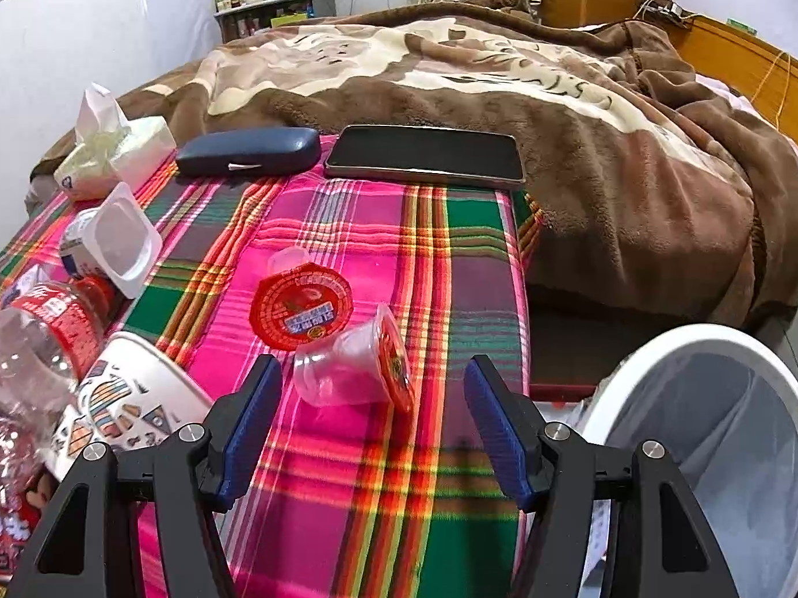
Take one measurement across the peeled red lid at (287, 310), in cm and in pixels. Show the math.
Physical size ≈ 4.7 cm
Edge pixels: (250, 324), (350, 288)
Size in the image = √((350 - 250)² + (324 - 288)²) = 106 px
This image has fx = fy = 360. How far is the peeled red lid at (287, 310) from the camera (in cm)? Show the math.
Distance = focal length × physical size / size in the image = 360 × 4.7 / 106 = 16.0 cm
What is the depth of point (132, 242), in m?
0.20
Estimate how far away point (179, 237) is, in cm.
23.8
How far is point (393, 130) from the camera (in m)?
0.30
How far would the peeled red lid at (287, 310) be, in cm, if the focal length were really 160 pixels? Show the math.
Distance = focal length × physical size / size in the image = 160 × 4.7 / 106 = 7.1 cm
